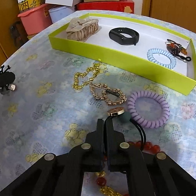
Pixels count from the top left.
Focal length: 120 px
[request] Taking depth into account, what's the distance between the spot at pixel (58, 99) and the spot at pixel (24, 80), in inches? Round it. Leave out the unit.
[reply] 4
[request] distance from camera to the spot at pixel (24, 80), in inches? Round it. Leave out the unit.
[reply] 7
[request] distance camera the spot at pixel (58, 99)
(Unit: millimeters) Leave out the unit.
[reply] 153
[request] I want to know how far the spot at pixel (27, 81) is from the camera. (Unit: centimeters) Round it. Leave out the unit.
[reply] 18
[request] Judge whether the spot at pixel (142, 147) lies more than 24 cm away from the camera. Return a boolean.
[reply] false
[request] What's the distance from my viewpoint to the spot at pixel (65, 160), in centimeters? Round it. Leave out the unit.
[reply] 7
